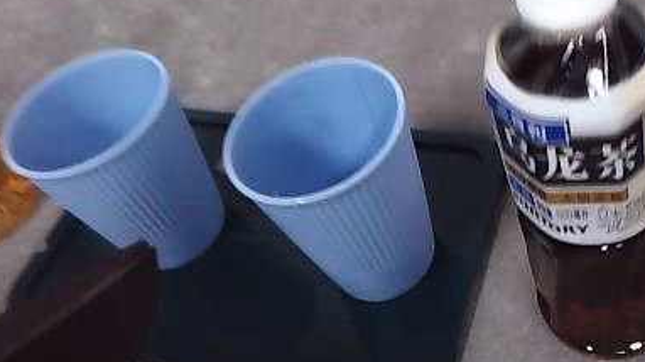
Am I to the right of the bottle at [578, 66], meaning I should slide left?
Nope
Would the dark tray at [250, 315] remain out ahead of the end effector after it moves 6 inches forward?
Yep
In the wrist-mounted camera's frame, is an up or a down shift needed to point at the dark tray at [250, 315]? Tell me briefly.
Down, toward the dark tray at [250, 315].
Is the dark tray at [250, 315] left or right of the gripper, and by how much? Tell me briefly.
Roughly 3.8 inches left.
